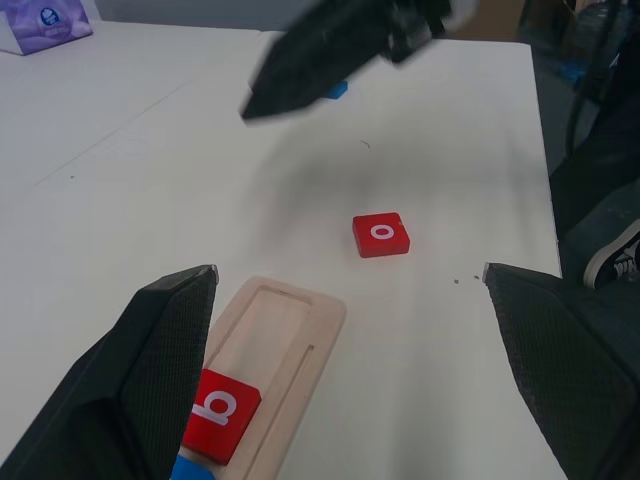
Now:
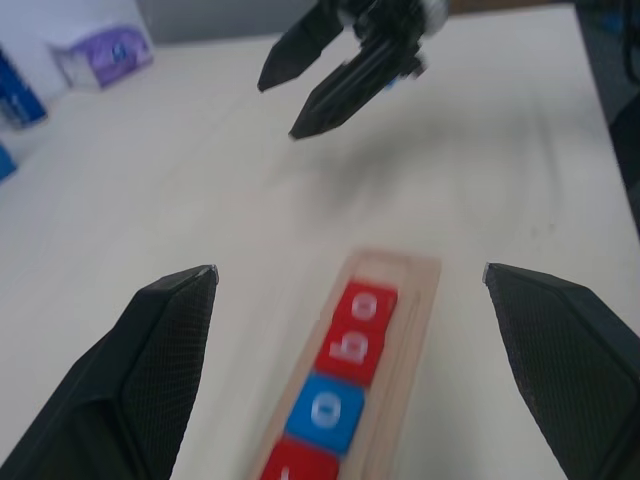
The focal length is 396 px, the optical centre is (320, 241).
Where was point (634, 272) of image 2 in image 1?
hidden
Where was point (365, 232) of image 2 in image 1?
[270, 260]
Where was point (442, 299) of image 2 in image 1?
[339, 352]
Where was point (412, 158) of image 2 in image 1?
[340, 180]
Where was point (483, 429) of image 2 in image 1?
out of view
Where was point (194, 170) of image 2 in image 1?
[98, 162]
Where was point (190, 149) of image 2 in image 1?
[100, 137]
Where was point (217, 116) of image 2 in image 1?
[142, 104]
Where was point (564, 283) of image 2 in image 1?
on the gripper
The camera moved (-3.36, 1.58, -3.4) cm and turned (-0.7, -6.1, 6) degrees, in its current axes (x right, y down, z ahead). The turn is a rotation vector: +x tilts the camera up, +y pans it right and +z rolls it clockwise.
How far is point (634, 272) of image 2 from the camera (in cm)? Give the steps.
In image 1: hidden, so can't triangulate
Estimated depth ≈ 20.9 cm
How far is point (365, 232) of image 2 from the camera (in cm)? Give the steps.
In image 1: (270, 260)
Lens distortion: small
Corrected for the turn = (270, 260) rotated by (0.7, 6.1, -6) degrees = (314, 258)
Shift in x = 314 - 365 = -51 px
Pixels from centre = 314 - 320 = -6 px
Depth = (focal length · move right - pixels from centre · move ahead) / shift = (396 · (-3.36) - (-6) · (-3.4)) / (-51) = (-1330.56 - 20.4) / (-51) = -1350.96 / (-51) = 26.5 cm
